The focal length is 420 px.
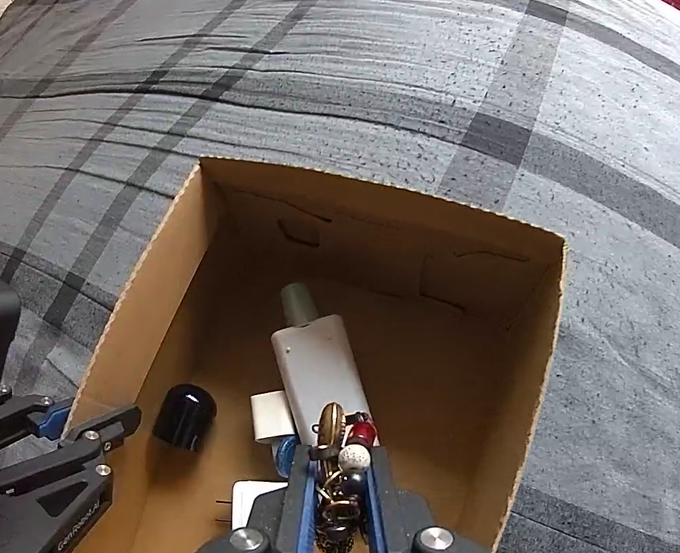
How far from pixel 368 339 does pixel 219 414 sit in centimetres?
11.7

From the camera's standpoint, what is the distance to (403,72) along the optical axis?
403 millimetres

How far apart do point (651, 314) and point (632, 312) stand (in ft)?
0.067

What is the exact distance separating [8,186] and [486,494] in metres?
0.627

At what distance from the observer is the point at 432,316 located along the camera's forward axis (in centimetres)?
28.5

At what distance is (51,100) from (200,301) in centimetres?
53.2

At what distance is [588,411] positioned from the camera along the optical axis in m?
0.242

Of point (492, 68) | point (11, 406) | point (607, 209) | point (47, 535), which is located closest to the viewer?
point (47, 535)

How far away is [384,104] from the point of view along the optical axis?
38.4 cm

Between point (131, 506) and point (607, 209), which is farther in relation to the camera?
point (607, 209)

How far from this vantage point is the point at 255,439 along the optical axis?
238 millimetres

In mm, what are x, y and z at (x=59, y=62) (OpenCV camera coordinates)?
(-502, -423, 569)

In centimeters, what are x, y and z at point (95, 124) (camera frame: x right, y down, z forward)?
(-30.7, -20.9, 44.5)

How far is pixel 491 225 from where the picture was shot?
0.654ft

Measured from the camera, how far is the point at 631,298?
10.76 inches

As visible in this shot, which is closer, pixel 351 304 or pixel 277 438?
pixel 277 438

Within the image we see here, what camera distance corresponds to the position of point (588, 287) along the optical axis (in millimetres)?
280

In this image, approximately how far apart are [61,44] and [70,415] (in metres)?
0.814

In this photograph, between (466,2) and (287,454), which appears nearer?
(287,454)

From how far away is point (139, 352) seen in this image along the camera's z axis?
0.701 feet

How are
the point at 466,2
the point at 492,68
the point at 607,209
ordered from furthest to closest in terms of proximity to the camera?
the point at 466,2, the point at 492,68, the point at 607,209

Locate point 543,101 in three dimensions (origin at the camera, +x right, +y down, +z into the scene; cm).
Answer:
(20.4, -18.7, 36.7)

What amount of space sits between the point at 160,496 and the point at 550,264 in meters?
0.294
